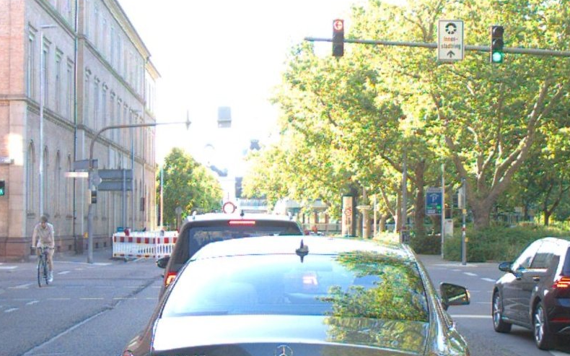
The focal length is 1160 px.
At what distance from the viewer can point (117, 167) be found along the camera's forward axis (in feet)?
229

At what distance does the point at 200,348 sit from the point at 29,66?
137 ft

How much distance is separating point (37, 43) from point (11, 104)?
3849mm

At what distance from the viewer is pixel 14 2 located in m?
44.4

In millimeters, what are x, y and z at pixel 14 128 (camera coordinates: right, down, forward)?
(-10226, -1786, 44179)

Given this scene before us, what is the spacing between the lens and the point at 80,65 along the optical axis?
56792 millimetres

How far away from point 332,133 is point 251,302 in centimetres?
6675

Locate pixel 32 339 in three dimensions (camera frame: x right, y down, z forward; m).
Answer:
(-3.50, 2.12, 16.03)

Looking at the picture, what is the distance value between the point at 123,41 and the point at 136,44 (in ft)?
20.6

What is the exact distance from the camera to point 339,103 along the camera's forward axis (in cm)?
7160

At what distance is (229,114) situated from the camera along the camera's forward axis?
48.1m

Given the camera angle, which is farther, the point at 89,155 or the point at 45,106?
the point at 89,155

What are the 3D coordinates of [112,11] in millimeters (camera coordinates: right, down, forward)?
(-10012, -9182, 68152)

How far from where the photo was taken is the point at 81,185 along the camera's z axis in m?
56.6

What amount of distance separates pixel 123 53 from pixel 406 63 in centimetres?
2750

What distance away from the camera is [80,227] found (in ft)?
185

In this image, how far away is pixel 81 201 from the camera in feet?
185

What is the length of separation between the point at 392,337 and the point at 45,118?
44617mm

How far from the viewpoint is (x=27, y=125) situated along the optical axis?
44455 mm
